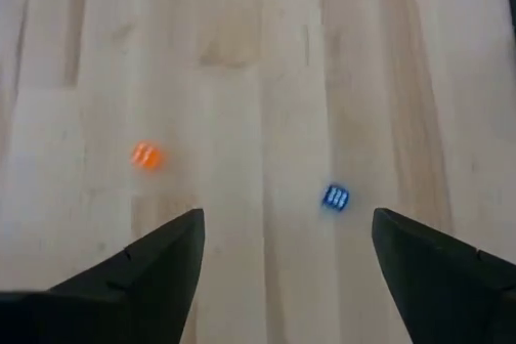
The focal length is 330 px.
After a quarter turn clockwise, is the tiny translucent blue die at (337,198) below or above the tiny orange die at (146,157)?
Below
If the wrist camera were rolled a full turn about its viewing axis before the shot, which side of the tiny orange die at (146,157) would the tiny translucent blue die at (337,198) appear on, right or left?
Right
